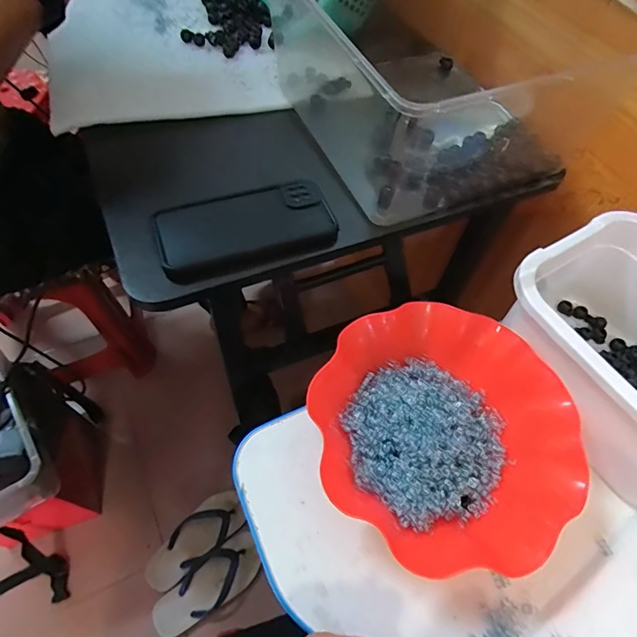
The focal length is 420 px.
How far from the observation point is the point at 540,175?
18.84 inches

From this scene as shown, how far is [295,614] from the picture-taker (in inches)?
13.03

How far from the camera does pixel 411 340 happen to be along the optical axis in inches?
16.82

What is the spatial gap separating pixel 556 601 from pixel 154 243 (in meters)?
0.46

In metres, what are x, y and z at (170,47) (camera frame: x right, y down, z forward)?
(-0.190, -0.347, 0.543)

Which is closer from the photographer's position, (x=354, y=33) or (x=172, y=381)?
(x=354, y=33)

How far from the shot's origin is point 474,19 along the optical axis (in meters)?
0.55

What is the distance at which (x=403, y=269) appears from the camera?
62.2cm

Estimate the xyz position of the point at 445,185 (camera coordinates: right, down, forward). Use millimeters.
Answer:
(136, -143, 453)

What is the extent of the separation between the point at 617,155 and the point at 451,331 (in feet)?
0.88

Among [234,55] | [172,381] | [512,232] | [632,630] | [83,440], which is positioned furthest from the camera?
[172,381]

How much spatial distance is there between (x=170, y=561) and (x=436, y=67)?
1.03m

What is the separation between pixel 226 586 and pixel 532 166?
915mm

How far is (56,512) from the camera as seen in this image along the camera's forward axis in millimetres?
890

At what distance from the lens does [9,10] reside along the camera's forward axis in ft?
1.24

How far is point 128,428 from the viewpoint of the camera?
3.570 ft

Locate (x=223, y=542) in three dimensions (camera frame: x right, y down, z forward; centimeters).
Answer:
(-20.4, 47.8, 90.6)

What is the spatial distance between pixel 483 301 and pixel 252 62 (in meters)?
0.47

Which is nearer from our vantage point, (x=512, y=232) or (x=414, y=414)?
(x=414, y=414)

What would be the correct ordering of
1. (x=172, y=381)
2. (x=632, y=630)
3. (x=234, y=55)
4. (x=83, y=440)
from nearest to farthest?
1. (x=632, y=630)
2. (x=234, y=55)
3. (x=83, y=440)
4. (x=172, y=381)

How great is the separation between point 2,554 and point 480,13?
1283mm

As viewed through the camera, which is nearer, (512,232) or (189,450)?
(512,232)

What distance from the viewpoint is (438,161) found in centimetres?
46.1
